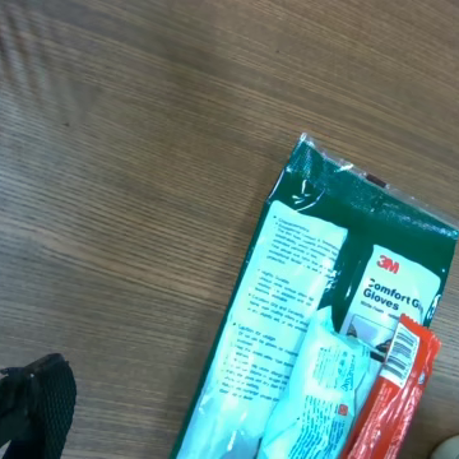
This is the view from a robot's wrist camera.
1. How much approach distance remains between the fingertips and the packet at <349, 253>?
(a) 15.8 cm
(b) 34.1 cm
a
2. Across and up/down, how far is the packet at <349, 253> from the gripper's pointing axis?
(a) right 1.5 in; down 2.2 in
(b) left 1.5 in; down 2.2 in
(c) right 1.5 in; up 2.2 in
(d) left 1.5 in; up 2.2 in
a
